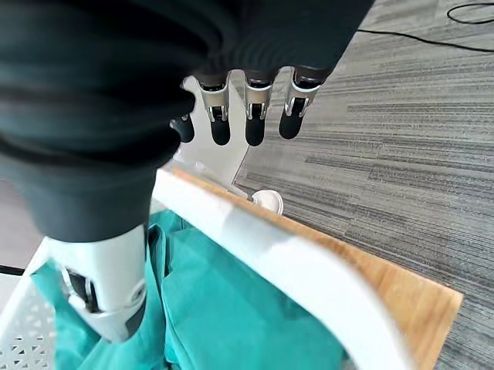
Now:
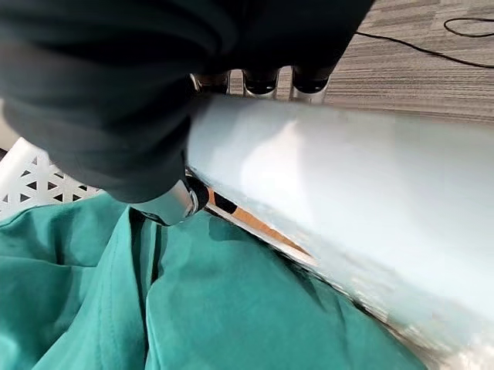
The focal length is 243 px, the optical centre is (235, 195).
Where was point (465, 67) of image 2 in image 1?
[474, 54]
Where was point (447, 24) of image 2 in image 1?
[450, 13]
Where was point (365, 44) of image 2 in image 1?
[370, 40]
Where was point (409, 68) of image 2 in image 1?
[416, 60]
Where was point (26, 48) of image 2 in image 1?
on the gripper
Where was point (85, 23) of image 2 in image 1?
on the gripper
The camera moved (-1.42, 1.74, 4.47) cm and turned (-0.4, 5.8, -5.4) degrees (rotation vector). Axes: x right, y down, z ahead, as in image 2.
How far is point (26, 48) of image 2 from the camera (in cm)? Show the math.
Match in image 1: it moves with the camera, so can't triangulate
Estimated depth ≈ 3.7 cm
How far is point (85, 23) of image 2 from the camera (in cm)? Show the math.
Match in image 1: it moves with the camera, so can't triangulate
Estimated depth ≈ 3.7 cm
